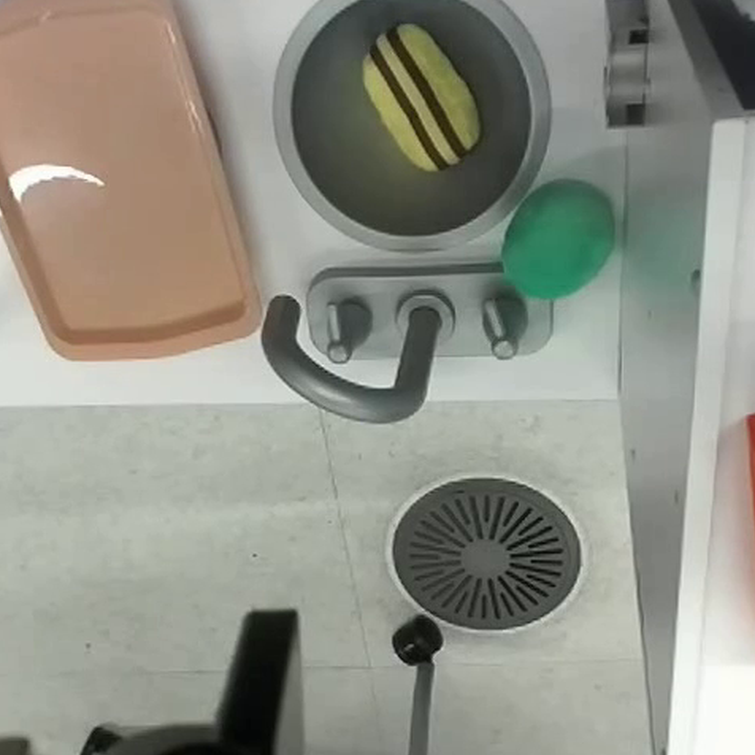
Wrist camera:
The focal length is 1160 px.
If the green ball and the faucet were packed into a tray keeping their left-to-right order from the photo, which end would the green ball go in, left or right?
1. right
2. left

1

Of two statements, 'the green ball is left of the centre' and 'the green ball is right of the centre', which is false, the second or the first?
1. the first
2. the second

1

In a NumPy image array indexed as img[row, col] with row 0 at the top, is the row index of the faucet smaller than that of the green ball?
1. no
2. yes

1

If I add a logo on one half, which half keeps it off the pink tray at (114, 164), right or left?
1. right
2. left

1

